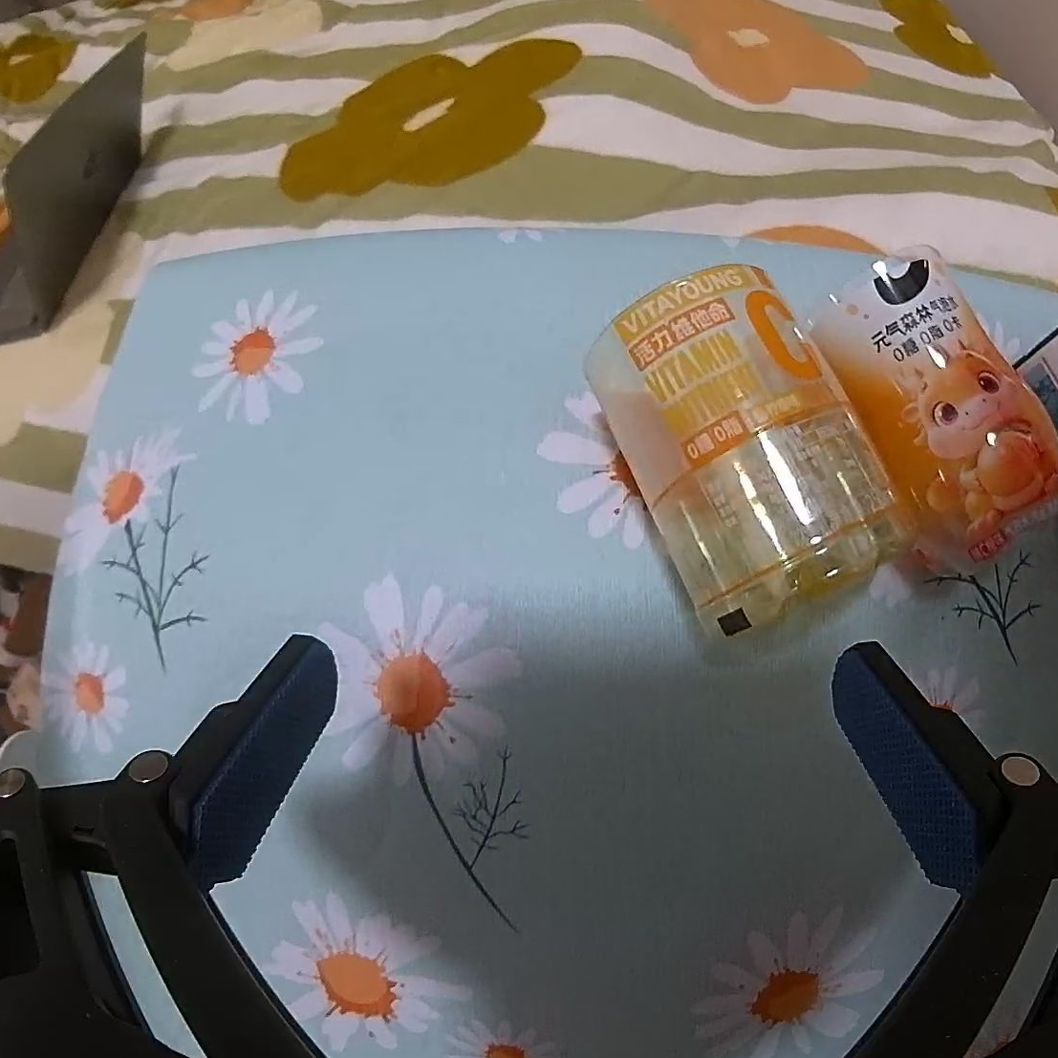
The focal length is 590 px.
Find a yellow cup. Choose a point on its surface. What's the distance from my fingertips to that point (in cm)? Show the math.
Where the fingertips would meet: pixel (587, 627), depth ≈ 13.1 cm
Yellow cup: pixel (745, 454), depth ≈ 12.1 cm
Forward = object depth - fingertip depth = 12.1 - 13.1 = -1.0 cm
Right of the fingertips ≈ 3.3 cm
Down from the fingertips ≈ -3.9 cm
Distance = sqrt(forward^2 + right^2 + down^2) = sqrt((-1.0)^2 + 3.3^2 + (-3.9)^2) = 5.2 cm
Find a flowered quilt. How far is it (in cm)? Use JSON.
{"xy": [554, 81], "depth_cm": 46.1}
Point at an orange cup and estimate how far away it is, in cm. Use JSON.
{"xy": [946, 425], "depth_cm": 13.1}
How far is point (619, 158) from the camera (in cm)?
43.1
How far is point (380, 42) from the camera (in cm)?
54.6
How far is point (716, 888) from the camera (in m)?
0.135
